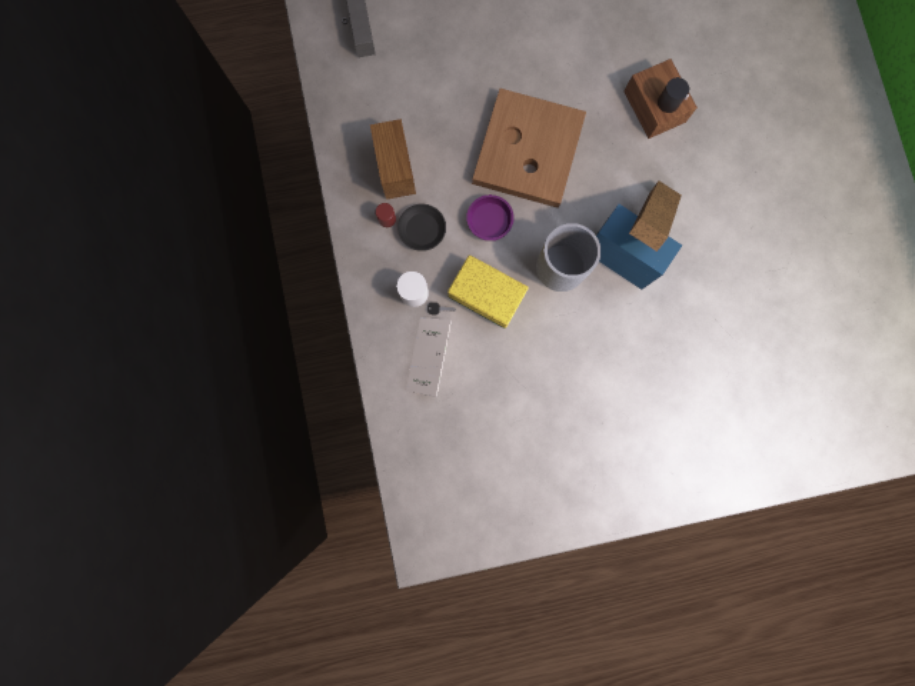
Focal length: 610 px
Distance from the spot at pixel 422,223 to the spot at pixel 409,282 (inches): 4.5in
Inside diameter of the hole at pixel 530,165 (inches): 0.9in
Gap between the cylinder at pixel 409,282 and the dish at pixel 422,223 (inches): 1.7in
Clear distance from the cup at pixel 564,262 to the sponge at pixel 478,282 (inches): 1.1in
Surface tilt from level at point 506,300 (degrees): 0°
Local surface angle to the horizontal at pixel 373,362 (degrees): 0°
